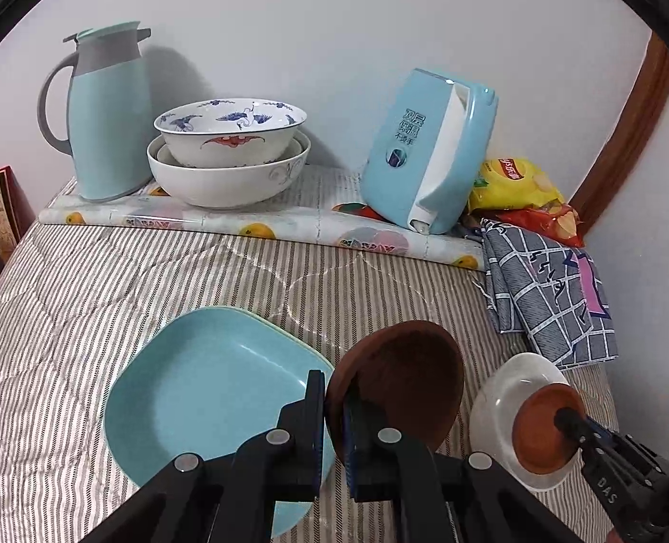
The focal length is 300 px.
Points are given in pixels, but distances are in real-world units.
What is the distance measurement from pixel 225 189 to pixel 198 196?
0.031 meters

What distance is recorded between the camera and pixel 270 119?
0.355m

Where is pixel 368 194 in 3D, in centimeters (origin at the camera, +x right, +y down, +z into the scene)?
(4.3, -10.0, 36.8)

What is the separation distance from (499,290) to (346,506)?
26.8 cm

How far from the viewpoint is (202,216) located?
28.3 centimetres

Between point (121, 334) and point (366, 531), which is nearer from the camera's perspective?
point (366, 531)

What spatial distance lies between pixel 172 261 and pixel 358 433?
25.9 cm

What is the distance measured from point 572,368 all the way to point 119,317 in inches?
20.83

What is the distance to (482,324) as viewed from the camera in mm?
297

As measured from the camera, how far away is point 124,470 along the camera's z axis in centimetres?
10.1

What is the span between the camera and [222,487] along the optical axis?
0.186 feet

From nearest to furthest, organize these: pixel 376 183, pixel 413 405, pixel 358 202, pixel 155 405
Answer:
pixel 413 405, pixel 155 405, pixel 376 183, pixel 358 202

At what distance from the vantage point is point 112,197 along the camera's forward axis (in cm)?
29.7

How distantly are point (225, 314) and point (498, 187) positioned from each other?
39.6 centimetres

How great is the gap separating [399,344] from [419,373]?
20mm

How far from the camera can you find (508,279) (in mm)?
285

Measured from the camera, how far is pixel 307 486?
5.8 centimetres

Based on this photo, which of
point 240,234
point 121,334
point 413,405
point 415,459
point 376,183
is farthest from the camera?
point 376,183

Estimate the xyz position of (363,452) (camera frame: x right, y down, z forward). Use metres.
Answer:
(0.008, 0.048, 0.068)

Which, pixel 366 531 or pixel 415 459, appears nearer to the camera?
pixel 415 459

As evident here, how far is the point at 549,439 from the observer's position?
151 millimetres

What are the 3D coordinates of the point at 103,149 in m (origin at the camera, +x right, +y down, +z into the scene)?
(-0.278, -0.160, 0.252)

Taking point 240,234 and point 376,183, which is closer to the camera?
point 240,234
